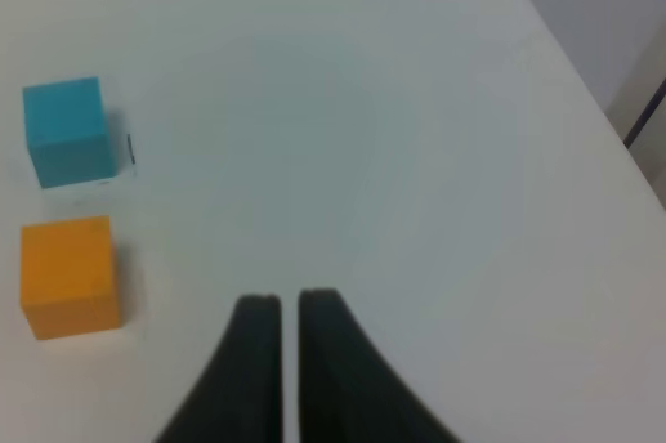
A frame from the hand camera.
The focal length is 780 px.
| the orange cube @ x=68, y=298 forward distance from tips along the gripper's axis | 0.20 m |
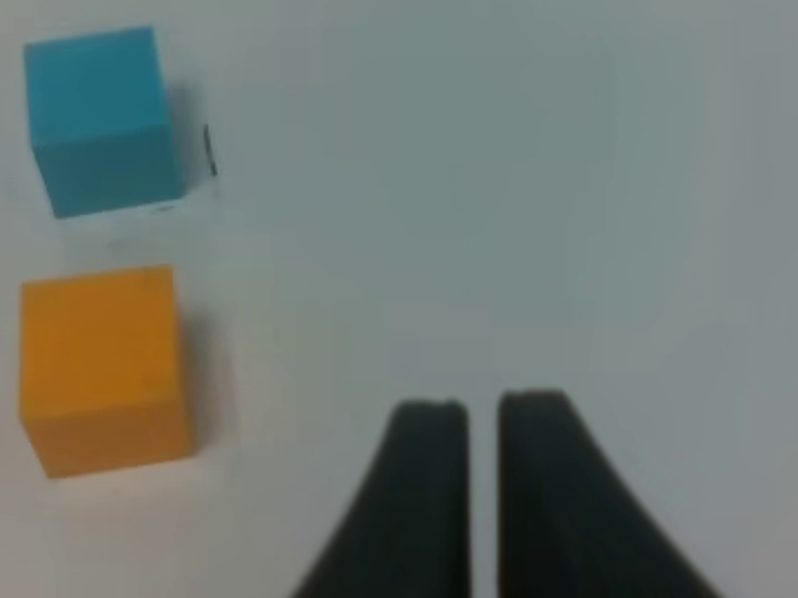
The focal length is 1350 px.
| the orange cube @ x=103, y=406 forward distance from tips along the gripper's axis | 0.20 m |
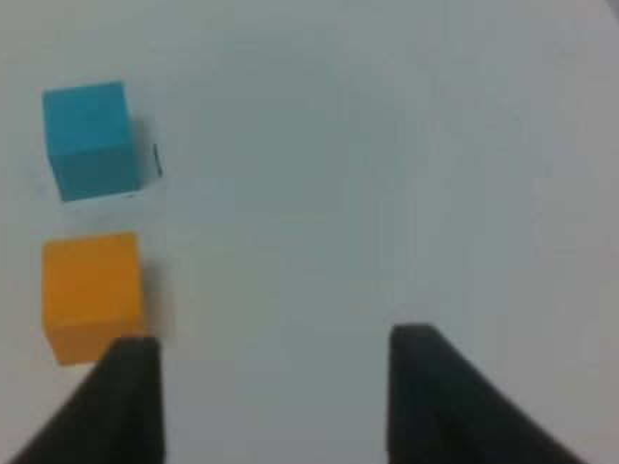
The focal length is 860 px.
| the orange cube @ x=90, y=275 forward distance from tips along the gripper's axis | 0.22 m |
